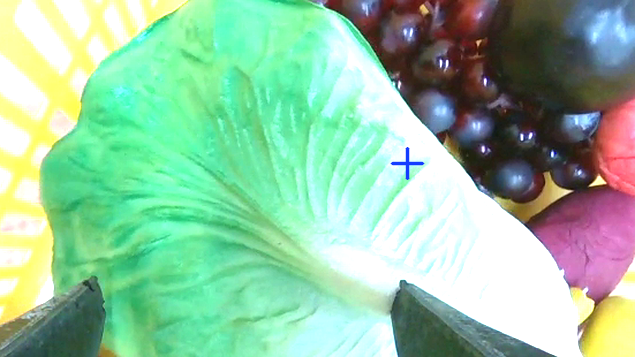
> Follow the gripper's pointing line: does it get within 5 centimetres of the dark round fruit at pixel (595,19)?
Nope
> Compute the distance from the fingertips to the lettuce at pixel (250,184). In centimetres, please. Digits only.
3.4
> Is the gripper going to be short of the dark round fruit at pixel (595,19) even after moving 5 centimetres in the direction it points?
Yep
